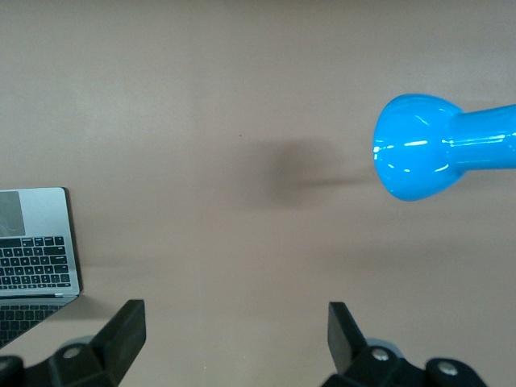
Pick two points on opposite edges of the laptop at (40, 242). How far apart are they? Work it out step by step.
True span ~ 23.2 cm
Opposite edges: (40, 188), (40, 321)
Span in the image = 321 - 188 = 133 px
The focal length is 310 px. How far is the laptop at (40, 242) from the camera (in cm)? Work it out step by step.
Distance from the camera = focal length * true span / span in the image = 310 * 23.2 / 133 = 54.1 cm
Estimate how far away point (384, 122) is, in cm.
33.4
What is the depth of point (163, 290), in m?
0.603
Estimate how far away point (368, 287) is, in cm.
60.0
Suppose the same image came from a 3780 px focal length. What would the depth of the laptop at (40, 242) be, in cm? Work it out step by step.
Distance from the camera = focal length * true span / span in the image = 3780 * 23.2 / 133 = 659.4 cm
